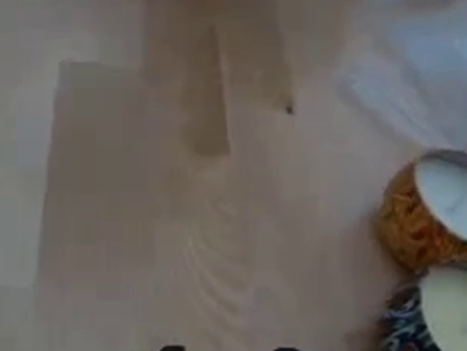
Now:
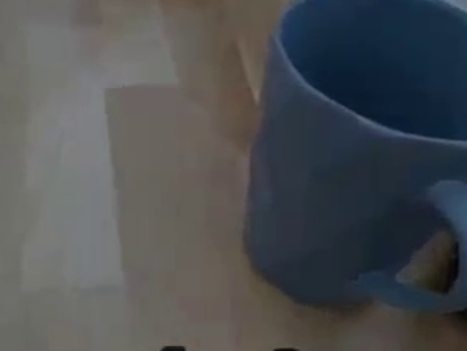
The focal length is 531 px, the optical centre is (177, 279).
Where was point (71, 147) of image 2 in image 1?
[10, 124]
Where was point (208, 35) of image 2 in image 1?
[189, 24]
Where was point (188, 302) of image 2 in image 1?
[101, 319]
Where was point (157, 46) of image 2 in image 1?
[131, 27]
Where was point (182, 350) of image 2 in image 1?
on the gripper
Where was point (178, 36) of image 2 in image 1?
[157, 20]
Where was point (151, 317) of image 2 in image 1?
[55, 329]
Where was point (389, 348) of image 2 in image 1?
out of view
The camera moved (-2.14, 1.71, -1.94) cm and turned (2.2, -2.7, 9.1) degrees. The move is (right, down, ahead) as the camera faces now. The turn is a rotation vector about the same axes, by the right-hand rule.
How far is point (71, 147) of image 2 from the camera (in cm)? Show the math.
In image 1: (10, 124)
Lens distortion: small
With the camera's turn undone = (10, 124) rotated by (-2.2, 2.7, -9.1) degrees = (18, 173)
Shift in x = 18 - 71 = -53 px
Pixels from centre = 18 - 177 = -159 px
Depth = (focal length * move right - pixels from centre * move ahead) / shift = (531 * (-2.14) - (-159) * (-1.94)) / (-53) = (-1136.34 - 308.46) / (-53) = -1444.8 / (-53) = 27.3 cm
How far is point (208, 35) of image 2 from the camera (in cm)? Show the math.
In image 1: (189, 24)
Lens distortion: small
With the camera's turn undone = (189, 24) rotated by (-2.2, 2.7, -9.1) degrees = (175, 48)
Shift in x = 175 - 208 = -33 px
Pixels from centre = 175 - 177 = -2 px
Depth = (focal length * move right - pixels from centre * move ahead) / shift = (531 * (-2.14) - (-2) * (-1.94)) / (-33) = (-1136.34 - 3.88) / (-33) = -1140.22 / (-33) = 34.6 cm
